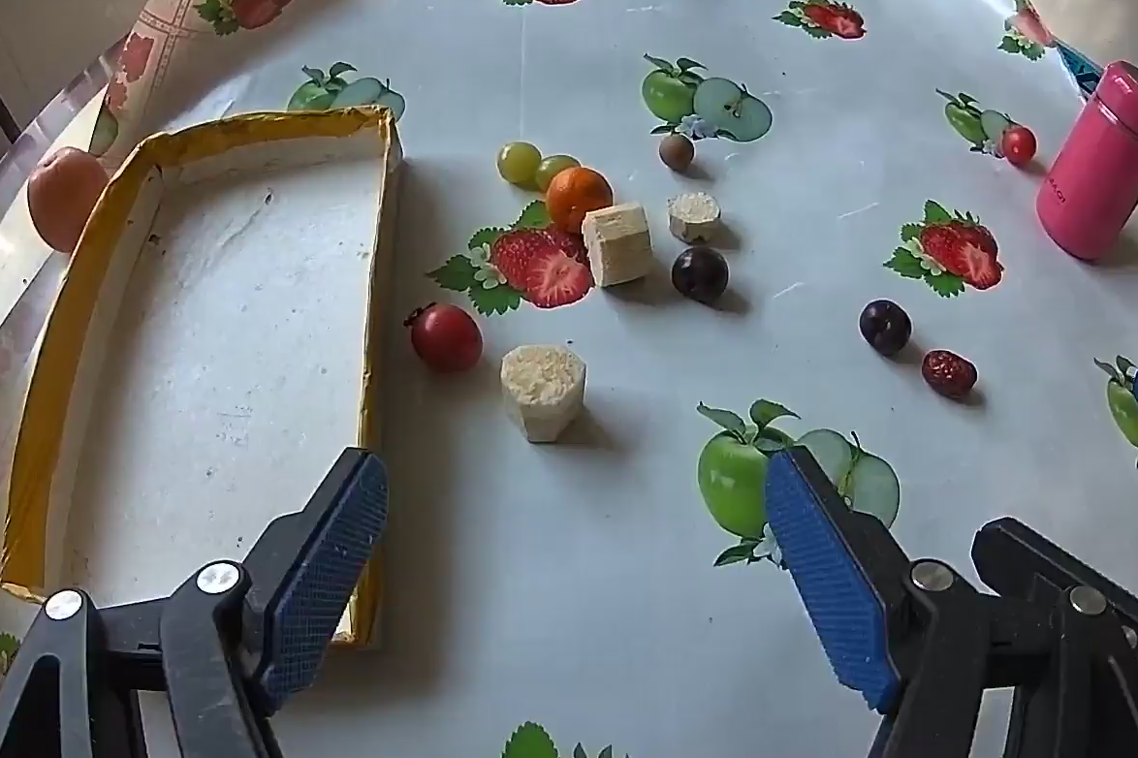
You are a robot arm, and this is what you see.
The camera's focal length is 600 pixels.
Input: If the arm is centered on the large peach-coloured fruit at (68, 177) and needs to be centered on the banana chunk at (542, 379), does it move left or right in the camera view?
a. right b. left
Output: a
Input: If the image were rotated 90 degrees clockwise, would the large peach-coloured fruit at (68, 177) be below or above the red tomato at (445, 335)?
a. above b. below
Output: a
